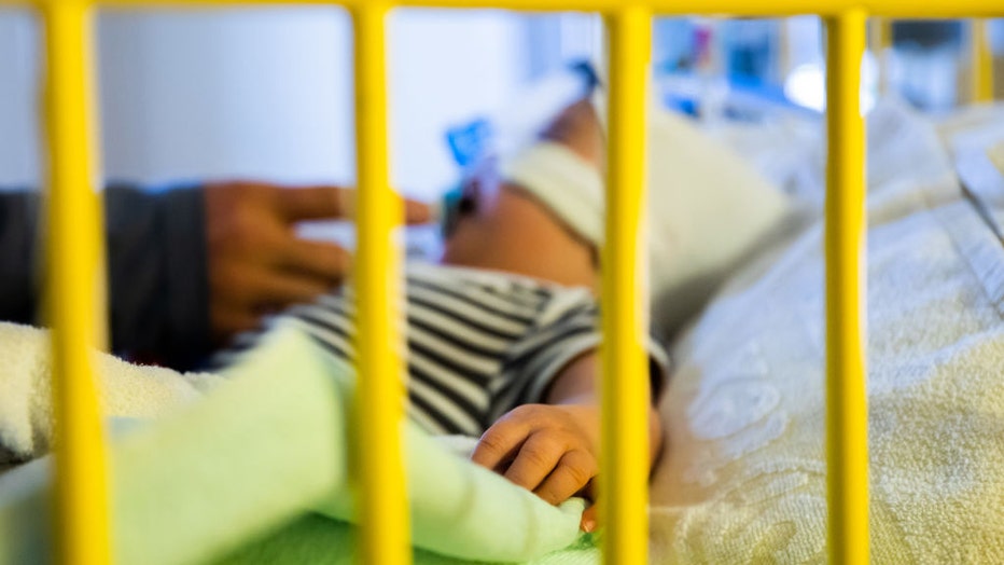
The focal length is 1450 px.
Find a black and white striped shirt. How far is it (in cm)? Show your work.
Pixel: (474, 341)
Edges: (287, 312), (665, 357)
Apparent size = √((665 − 287)² + (357 − 312)²) = 381 px
Physical size ≈ 25.1 cm
Distance from the camera = focal length × physical size / apparent size = 1450 × 25.1 / 381 = 95.5 cm
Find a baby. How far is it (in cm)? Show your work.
Pixel: (509, 319)
Edges: (499, 471), (570, 106)
Apparent size = √((570 − 499)² + (471 − 106)²) = 372 px
Physical size ≈ 24.9 cm
Distance from the camera = focal length × physical size / apparent size = 1450 × 24.9 / 372 = 97.1 cm
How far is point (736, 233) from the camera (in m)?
1.064
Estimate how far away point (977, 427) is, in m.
0.684
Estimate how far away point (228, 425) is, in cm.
59.5
